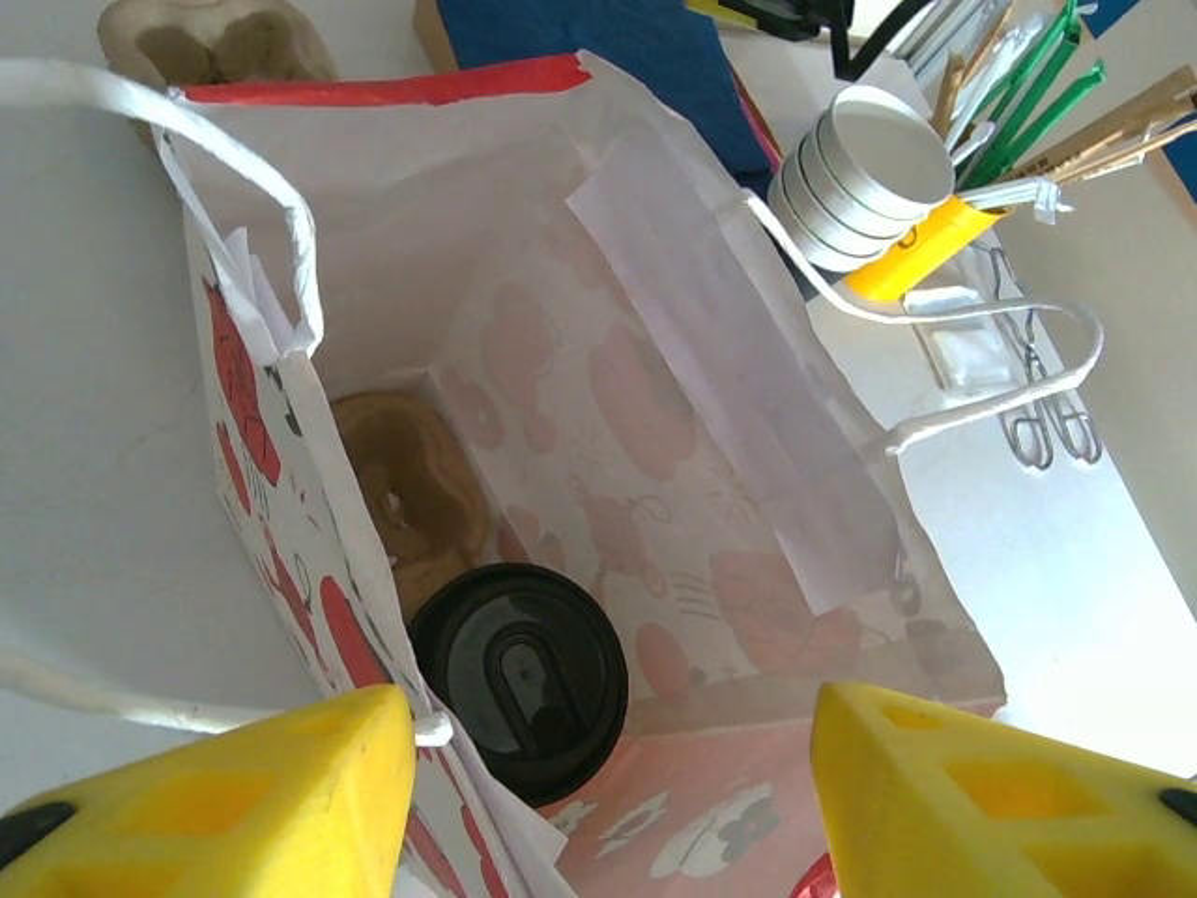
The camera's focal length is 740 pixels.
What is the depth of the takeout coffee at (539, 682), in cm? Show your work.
True size ≈ 8.8 cm
Edge pixels: (465, 574), (599, 768)
Size in pixels = sqrt((599 - 465)^2 + (768 - 574)^2) = 236 px
Depth = focal length * true size / size in pixels = 740 * 8.8 / 236 = 27.6 cm
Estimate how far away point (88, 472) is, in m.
0.349
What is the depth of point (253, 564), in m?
0.354
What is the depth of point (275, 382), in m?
0.146
